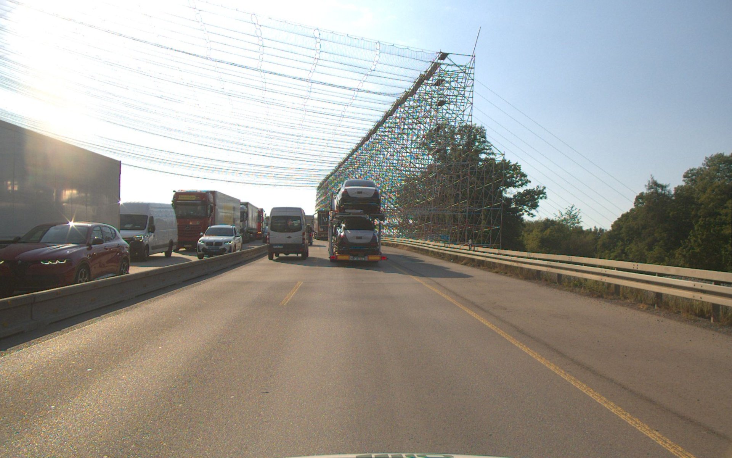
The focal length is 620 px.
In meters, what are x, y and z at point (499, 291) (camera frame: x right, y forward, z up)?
(3.28, 15.84, -1.63)

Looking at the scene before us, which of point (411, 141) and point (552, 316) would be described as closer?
point (552, 316)

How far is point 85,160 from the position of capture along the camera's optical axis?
20.6 meters

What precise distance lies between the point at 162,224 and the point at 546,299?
22.3 meters

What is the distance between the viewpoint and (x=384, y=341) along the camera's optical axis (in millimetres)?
8646

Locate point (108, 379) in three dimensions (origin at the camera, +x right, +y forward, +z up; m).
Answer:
(-2.65, 6.17, -1.47)

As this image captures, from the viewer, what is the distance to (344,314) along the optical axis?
37.2 ft

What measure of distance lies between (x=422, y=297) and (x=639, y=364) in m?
7.48

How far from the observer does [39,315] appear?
30.9 feet

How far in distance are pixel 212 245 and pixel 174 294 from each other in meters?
17.3

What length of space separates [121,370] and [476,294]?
10.2 metres

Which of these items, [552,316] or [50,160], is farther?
[50,160]

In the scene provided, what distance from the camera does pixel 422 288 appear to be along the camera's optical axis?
54.6 feet

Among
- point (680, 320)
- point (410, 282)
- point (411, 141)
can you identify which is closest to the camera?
point (680, 320)

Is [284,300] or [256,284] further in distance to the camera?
[256,284]

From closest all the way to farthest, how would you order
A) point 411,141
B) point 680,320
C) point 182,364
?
point 182,364
point 680,320
point 411,141

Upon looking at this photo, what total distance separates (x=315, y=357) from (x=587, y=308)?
7117 millimetres

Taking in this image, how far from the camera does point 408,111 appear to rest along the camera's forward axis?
66.1 meters

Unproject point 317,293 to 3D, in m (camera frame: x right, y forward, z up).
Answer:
(-1.34, 15.06, -1.58)

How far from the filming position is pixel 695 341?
886 centimetres

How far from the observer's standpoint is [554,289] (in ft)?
54.7

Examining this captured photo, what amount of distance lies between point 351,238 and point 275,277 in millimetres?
7036

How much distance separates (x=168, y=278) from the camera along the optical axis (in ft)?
53.6
